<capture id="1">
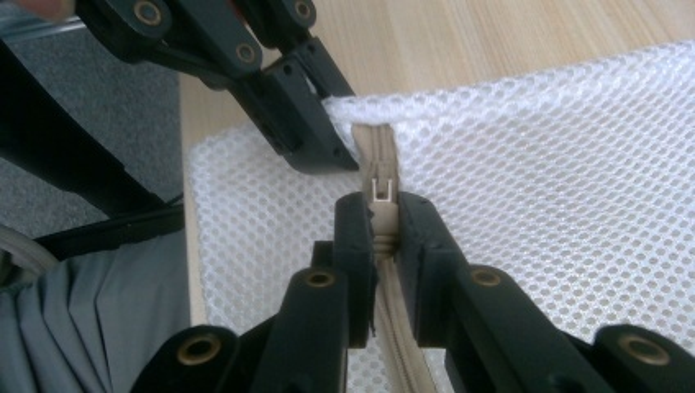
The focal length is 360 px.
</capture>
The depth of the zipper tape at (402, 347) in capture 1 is 9 cm.
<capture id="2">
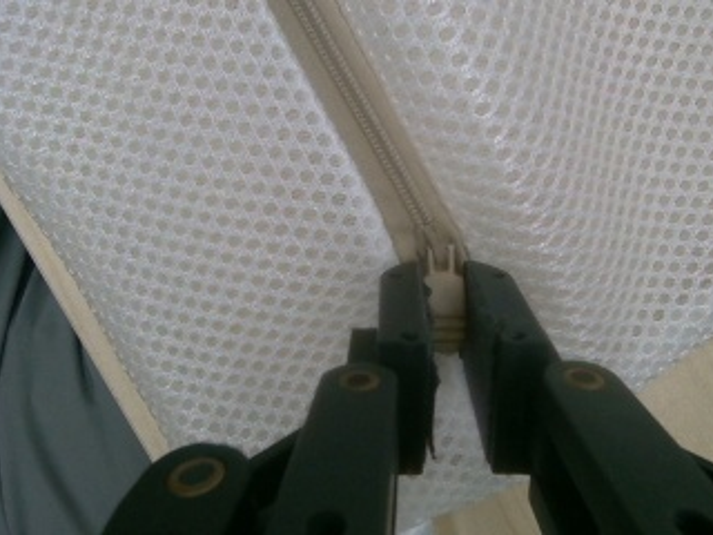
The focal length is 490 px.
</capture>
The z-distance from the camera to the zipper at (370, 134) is 9 cm.
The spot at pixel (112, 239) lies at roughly 12 cm from the camera.
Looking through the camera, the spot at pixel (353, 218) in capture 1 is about 8 cm away.
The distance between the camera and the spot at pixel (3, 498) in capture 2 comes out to 19 cm.
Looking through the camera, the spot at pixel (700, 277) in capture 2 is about 12 cm away.
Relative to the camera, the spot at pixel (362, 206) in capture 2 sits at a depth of 9 cm.
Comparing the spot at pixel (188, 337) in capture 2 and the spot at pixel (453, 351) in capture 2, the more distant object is the spot at pixel (188, 337) in capture 2.
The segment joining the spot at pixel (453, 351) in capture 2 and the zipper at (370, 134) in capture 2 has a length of 4 cm.
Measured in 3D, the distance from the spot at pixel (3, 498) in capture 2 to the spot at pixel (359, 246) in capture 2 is 19 cm.
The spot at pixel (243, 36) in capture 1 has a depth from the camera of 9 cm.
